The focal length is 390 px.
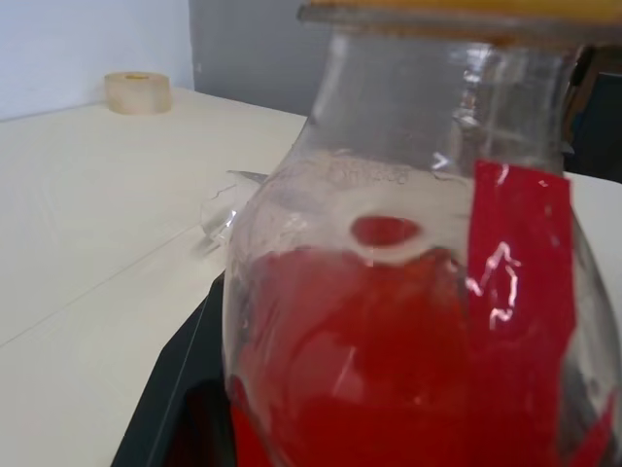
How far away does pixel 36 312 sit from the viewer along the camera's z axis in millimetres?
219

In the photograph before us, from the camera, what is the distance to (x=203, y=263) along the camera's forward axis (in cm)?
26.4

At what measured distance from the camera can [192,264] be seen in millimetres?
263

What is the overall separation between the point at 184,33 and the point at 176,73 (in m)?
0.076

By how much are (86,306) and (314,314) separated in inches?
7.30

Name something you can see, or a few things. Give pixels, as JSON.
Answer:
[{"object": "drink", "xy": [389, 369]}]

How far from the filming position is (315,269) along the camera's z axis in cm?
13.8

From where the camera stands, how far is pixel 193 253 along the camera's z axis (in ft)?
0.899

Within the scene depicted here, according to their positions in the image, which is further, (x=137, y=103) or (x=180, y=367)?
(x=137, y=103)

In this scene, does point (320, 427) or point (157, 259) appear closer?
point (320, 427)

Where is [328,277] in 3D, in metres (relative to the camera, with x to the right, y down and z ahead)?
(0.007, 0.014, 0.133)

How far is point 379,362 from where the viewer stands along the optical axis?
3.43 inches

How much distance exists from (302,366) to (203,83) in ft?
2.608

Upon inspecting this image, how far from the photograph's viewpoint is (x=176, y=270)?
0.257 meters

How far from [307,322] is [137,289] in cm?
18.2

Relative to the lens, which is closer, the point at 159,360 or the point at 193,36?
the point at 159,360

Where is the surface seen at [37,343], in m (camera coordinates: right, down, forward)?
(-0.144, 0.057, 0.200)

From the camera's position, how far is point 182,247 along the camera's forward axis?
27.9 centimetres
